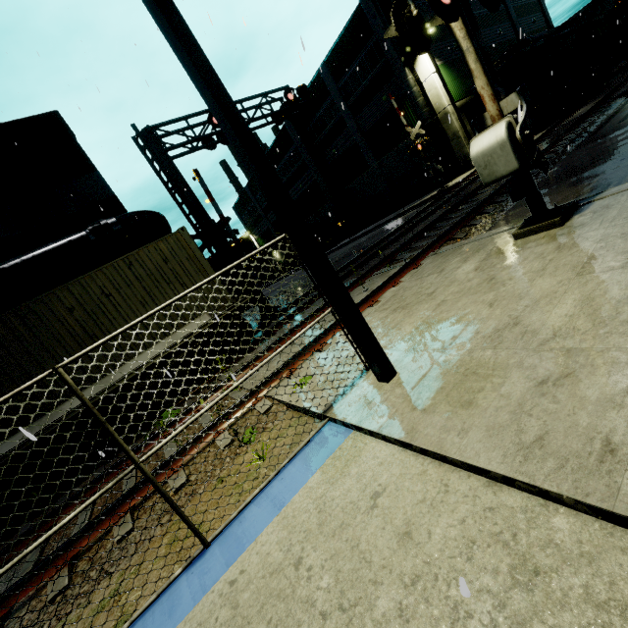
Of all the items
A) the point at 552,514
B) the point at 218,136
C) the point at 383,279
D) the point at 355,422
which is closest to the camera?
the point at 552,514

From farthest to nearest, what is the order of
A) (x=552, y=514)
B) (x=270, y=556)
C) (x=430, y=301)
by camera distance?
1. (x=430, y=301)
2. (x=270, y=556)
3. (x=552, y=514)

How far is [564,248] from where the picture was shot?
3.97m

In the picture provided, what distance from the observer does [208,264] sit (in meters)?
9.31

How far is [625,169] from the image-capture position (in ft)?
20.0

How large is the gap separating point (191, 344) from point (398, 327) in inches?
247

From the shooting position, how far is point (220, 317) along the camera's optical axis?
30.0 feet

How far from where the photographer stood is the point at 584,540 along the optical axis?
1.48 meters

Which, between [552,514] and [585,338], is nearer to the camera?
[552,514]

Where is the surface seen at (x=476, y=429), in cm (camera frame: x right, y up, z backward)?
(117, -83, -226)

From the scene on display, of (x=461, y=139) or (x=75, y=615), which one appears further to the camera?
(x=461, y=139)

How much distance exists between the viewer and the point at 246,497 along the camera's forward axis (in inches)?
132

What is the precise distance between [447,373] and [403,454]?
3.05 ft

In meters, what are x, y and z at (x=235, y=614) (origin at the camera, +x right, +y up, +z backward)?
(-0.53, -2.06, -2.15)

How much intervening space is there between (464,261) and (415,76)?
2550 cm

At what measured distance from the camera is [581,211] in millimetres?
4730

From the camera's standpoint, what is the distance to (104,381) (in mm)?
7750

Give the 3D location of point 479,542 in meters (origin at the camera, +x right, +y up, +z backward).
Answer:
(0.90, -1.24, -1.71)

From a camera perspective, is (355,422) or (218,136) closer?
(355,422)

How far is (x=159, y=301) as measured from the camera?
8625mm

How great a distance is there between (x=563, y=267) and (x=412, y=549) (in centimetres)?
343

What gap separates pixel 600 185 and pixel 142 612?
9199 mm

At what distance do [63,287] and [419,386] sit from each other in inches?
338
